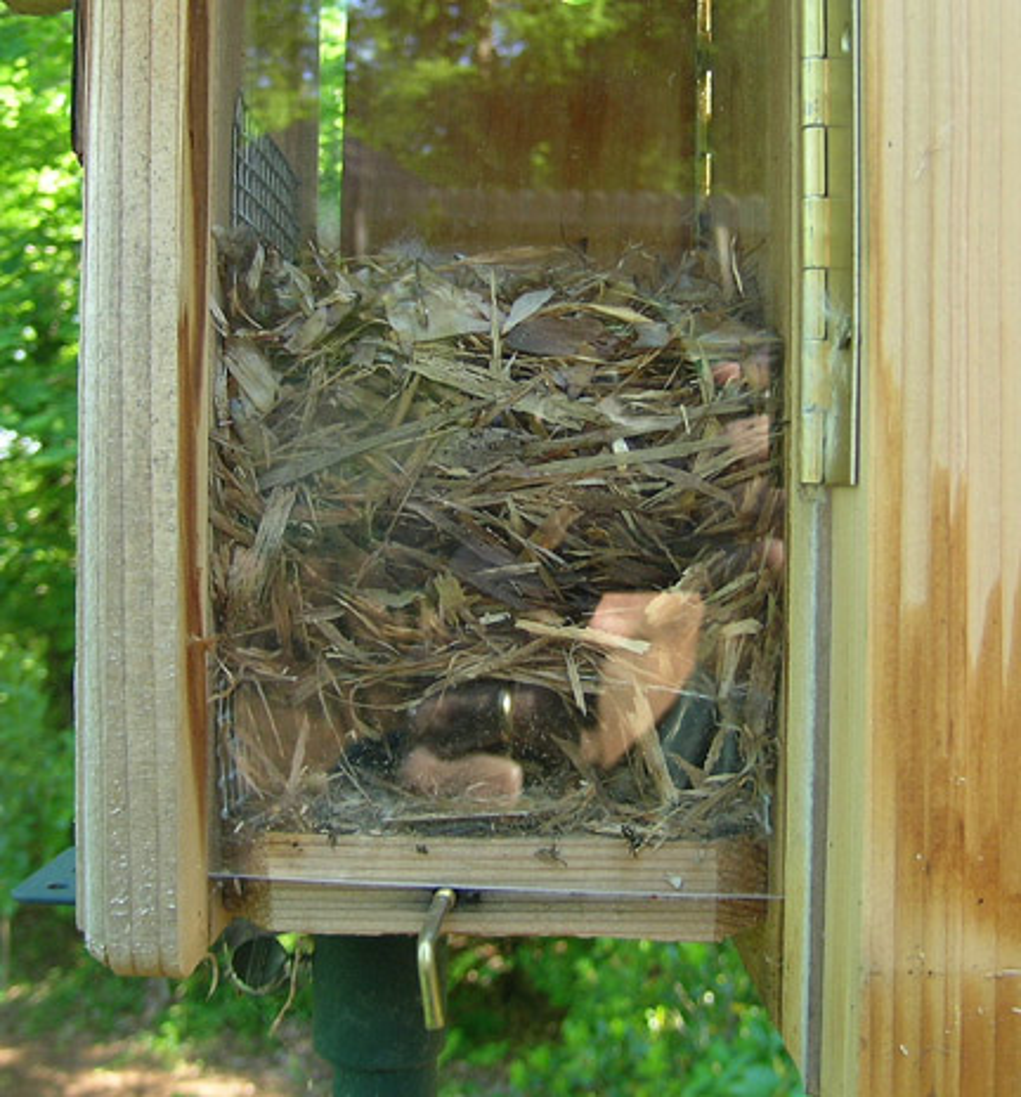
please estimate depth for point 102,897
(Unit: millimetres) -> Looks like 488 millimetres.
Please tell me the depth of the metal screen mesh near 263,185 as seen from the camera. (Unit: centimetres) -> Roughly 58.2 centimetres from the viewpoint.
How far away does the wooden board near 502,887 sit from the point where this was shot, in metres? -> Close to 0.504 metres.
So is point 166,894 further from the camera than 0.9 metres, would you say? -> no
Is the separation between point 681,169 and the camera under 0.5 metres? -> no
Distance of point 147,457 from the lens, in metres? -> About 0.482 metres.
